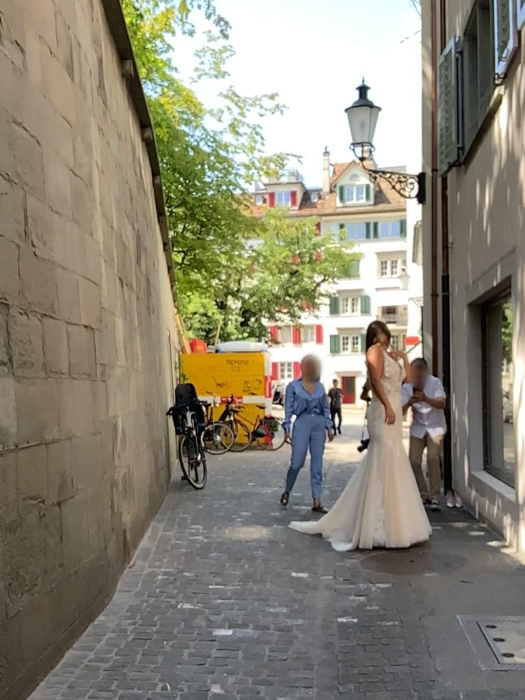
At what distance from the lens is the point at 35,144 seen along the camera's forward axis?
4414mm

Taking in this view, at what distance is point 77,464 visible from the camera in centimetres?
473

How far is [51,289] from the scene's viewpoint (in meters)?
4.49

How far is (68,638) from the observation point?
429 cm

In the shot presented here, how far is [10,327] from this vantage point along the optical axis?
3773mm

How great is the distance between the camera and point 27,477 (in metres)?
3.84

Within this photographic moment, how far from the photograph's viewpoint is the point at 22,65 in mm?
4316

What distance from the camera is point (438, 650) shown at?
4.08 m
